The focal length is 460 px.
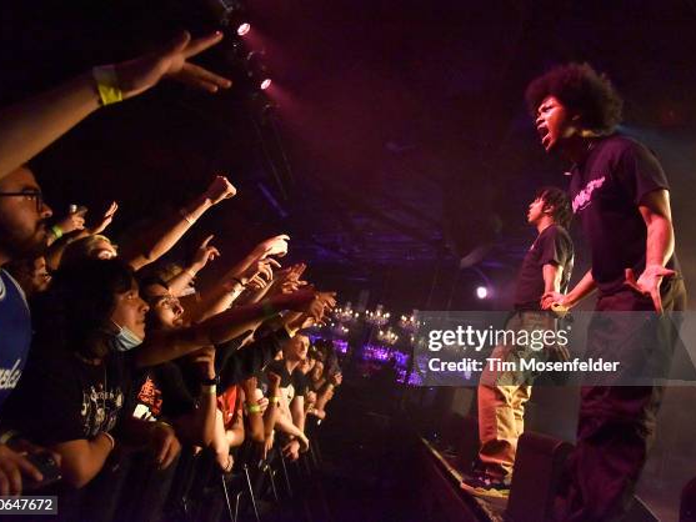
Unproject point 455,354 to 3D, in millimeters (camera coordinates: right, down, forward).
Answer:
(3101, 2689, 13342)

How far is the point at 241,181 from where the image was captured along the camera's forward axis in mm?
9626

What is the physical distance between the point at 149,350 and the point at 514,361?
2396 mm

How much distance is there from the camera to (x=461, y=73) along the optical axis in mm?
5768

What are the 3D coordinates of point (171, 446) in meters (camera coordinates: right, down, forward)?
(-0.77, 0.81, 2.01)

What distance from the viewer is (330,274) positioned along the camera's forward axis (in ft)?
60.6

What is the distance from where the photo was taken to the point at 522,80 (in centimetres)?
479

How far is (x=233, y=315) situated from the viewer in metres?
2.46

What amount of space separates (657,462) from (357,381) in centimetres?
608

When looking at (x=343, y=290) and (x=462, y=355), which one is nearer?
(x=462, y=355)

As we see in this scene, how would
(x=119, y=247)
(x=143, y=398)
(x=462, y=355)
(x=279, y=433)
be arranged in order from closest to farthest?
1. (x=143, y=398)
2. (x=119, y=247)
3. (x=279, y=433)
4. (x=462, y=355)

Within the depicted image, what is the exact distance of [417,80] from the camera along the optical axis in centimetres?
617

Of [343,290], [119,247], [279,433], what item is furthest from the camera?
[343,290]

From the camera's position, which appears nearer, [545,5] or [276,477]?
[545,5]

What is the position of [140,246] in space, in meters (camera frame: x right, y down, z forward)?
(-1.36, -0.09, 3.01)

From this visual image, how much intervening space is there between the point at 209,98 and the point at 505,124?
151 inches

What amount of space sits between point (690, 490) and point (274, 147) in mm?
6450

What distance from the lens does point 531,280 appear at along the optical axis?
345 centimetres

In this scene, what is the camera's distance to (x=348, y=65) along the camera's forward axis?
21.1 feet

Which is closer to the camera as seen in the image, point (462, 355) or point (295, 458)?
point (295, 458)

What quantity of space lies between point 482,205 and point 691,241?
3207 millimetres

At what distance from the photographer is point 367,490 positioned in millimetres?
6869

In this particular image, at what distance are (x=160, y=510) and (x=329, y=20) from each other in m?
5.50
